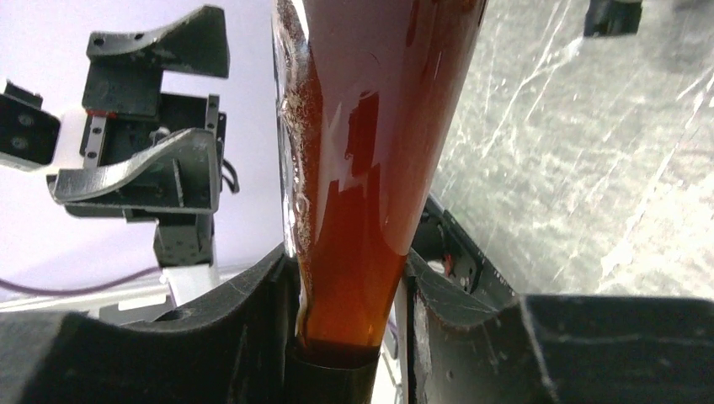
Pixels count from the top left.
The actual distance between point (x=590, y=250) and point (x=621, y=195) is close to 0.06 m.
As far as I can tell, point (x=355, y=328) is 0.12 m from the camera.
Measured point to point, point (x=402, y=177) and point (x=42, y=336) are 0.08 m apart.
The depth gap between point (x=327, y=116) and the farther point (x=621, y=195) is 0.19 m.
The camera sees point (x=256, y=312) at a depth of 0.08 m.
As far as I can tell, point (x=402, y=177) is 0.10 m from the camera.
In this image, the depth of point (x=590, y=250) is roughly 0.32 m.
